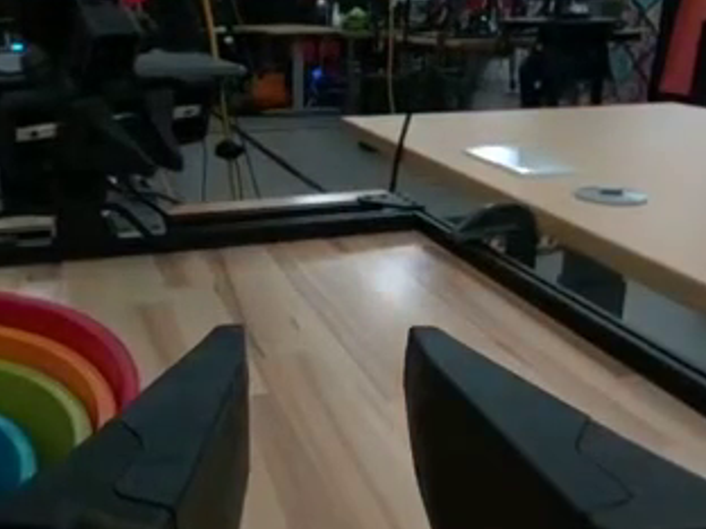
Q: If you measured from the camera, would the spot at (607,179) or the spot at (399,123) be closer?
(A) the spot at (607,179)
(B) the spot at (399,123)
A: A
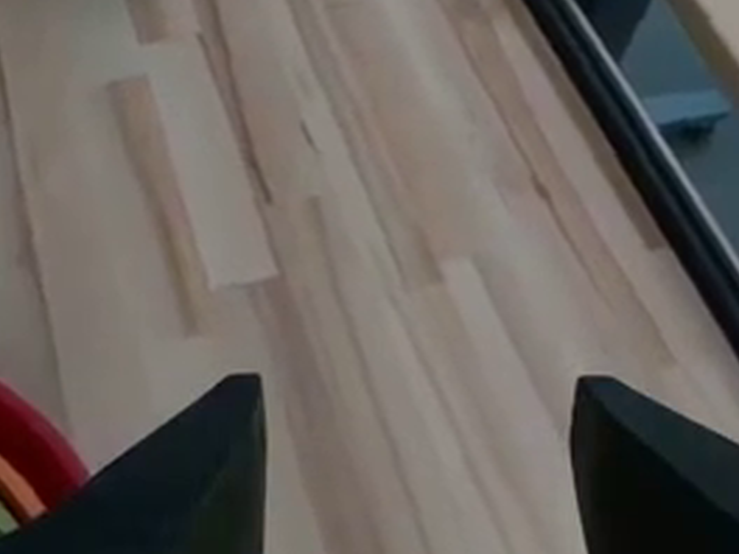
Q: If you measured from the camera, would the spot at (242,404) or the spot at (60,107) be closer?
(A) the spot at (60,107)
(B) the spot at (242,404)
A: B
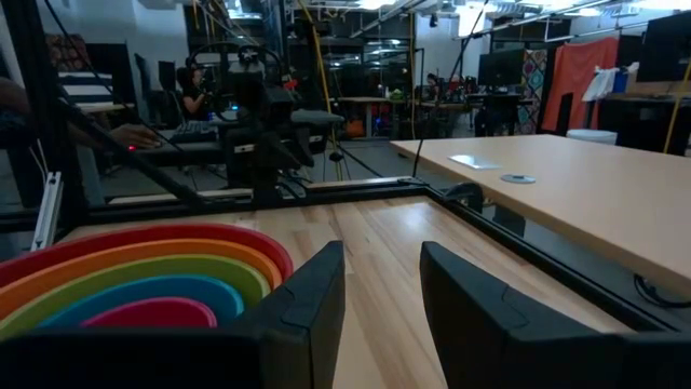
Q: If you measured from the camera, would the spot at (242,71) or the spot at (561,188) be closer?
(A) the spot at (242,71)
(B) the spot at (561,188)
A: A
